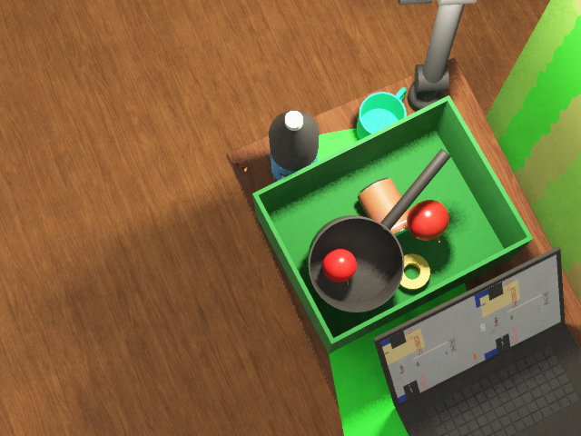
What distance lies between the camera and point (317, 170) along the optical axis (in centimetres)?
181.9

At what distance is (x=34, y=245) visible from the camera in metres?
2.646

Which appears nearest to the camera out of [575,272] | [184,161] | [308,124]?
[308,124]

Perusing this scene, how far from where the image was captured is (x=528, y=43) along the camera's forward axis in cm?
216.6

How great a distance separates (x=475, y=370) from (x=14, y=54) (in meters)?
1.609

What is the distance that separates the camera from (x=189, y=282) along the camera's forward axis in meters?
2.621

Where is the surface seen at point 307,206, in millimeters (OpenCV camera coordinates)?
(33, -22, 1945)

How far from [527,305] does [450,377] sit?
0.196 meters

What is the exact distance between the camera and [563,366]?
186.2cm

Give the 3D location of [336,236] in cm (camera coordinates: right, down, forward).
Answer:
(8.5, 3.4, 185.8)

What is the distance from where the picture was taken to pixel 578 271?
2.452m

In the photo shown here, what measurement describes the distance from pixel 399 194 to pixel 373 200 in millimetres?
56

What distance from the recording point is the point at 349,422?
1.852 meters

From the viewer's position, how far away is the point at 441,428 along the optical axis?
183.6cm

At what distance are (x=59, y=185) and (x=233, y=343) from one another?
634mm

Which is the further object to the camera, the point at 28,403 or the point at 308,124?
the point at 28,403

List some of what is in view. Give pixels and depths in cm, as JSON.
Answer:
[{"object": "bottle", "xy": [292, 143], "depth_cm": 170.1}, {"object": "pot", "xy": [367, 252], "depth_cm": 186.1}]

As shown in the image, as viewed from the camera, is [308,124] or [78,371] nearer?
[308,124]
